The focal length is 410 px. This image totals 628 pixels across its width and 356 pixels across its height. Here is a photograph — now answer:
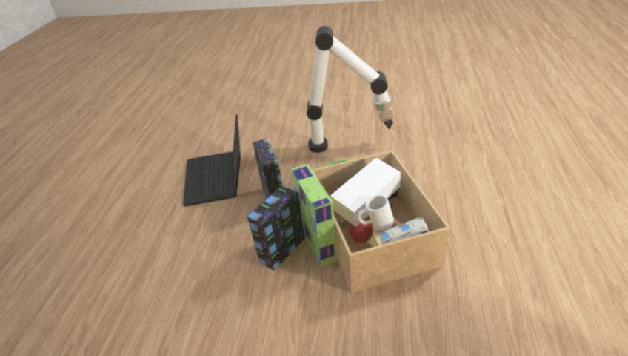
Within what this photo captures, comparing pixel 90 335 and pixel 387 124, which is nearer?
pixel 90 335

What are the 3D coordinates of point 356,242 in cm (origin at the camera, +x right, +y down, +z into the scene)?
(14.1, 21.5, 137.7)

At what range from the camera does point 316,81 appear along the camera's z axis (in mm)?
1590

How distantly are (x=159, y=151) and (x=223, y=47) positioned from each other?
1175 mm

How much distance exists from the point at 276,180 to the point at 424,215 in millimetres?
508

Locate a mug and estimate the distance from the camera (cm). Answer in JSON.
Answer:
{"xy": [378, 216], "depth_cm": 123.5}

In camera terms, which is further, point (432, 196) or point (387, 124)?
point (387, 124)

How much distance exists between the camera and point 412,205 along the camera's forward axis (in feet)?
4.55

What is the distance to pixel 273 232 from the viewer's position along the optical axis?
1241 millimetres

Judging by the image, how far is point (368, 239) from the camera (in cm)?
134.1

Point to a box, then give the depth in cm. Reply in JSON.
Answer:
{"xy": [364, 189], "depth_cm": 132.4}

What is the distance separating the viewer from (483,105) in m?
1.96

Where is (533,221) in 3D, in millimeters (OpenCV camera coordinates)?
(734, 145, 1386)

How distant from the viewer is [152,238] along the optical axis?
1.48 metres

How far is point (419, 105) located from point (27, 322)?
175.8 centimetres

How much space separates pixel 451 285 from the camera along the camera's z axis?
4.017 ft

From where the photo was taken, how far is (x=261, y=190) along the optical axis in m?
1.63

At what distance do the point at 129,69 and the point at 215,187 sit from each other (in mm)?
1468

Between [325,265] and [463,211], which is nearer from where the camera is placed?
[325,265]
